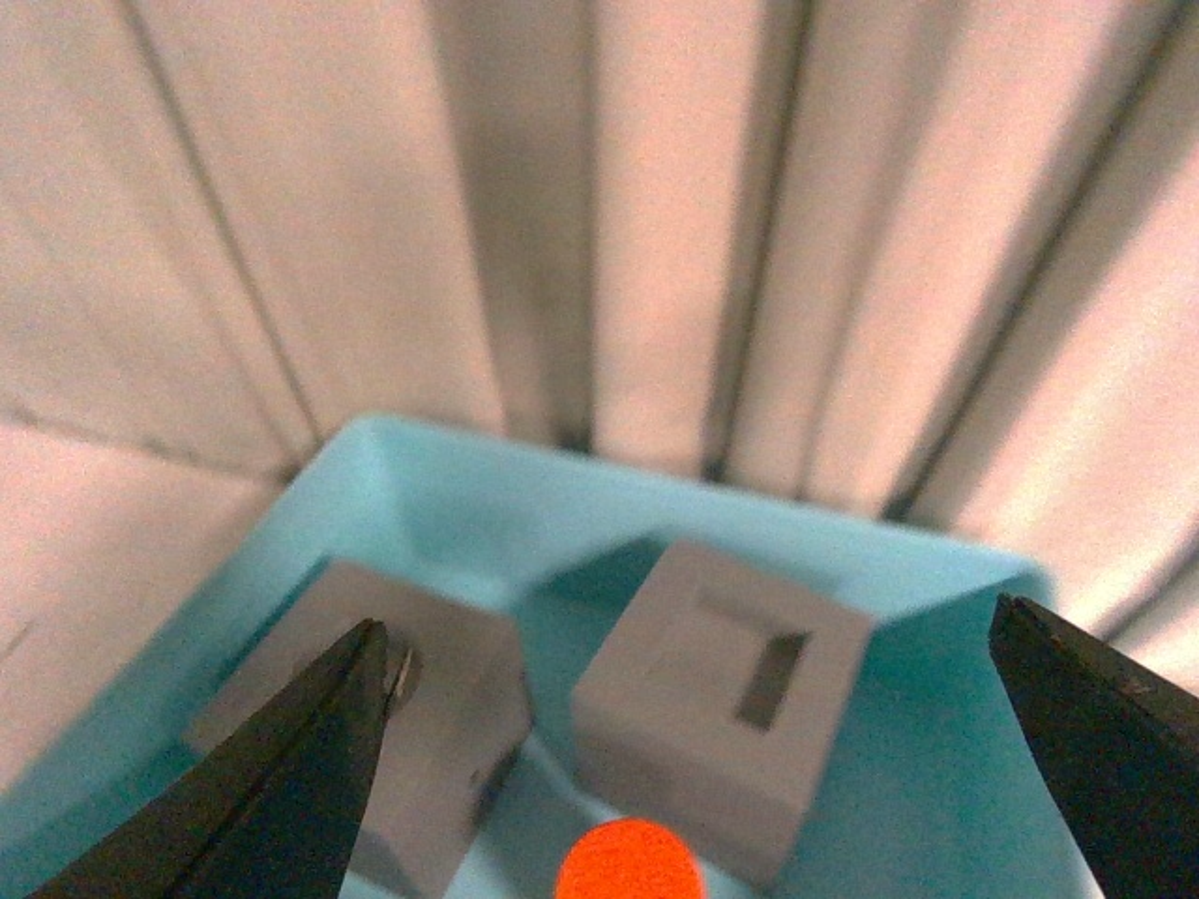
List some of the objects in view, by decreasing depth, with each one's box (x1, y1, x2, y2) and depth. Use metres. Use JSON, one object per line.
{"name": "gray cube", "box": [571, 541, 871, 888], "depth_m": 0.269}
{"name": "gray cube", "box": [187, 562, 532, 899], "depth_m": 0.265}

